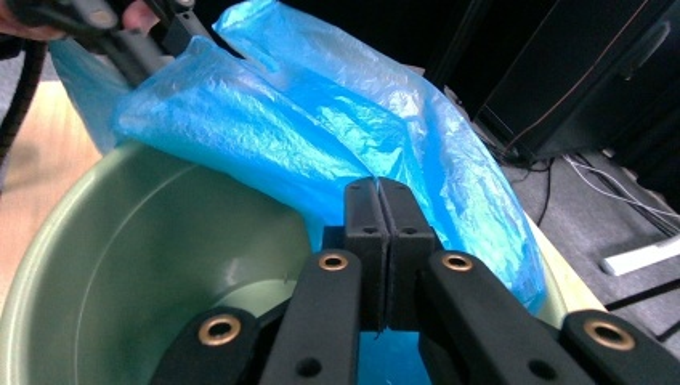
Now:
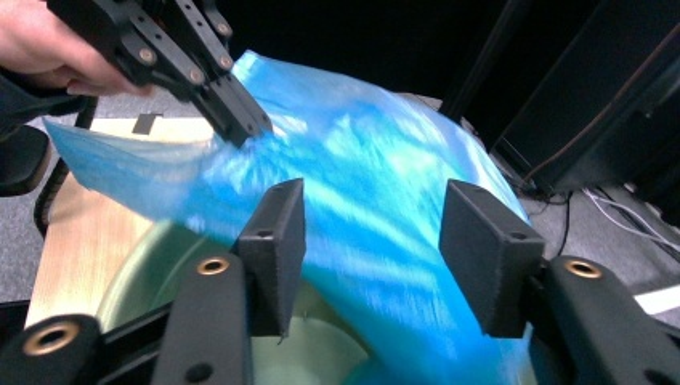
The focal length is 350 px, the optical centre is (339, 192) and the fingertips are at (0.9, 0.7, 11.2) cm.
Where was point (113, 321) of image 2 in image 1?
[46, 263]
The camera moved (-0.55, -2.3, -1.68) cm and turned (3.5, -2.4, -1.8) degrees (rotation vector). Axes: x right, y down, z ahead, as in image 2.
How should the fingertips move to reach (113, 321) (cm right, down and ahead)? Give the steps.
Same point in image 1: (46, 263)
Lens distortion: small
Corrected for the turn = (46, 263) rotated by (-3.5, 2.4, 1.8) degrees = (64, 274)
Parallax in x = 64 - 113 = -49 px
Pixels from centre = 64 - 339 = -275 px
Depth = (focal length · move right - pixels from centre · move ahead) / parallax = (350 · (-0.55) - (-275) · (-1.68)) / (-49) = (-192.5 - 462) / (-49) = -654.5 / (-49) = 13.4 cm
Right of the camera ≈ -8.8 cm
Down from the camera ≈ 5.0 cm
From the fingertips = (right, down, depth) - fingertips = (-8.8, 5.0, 13.4) - (0.9, 0.7, 11.2) = (-9.7, 4.3, 2.2) cm
Between the fingers? no
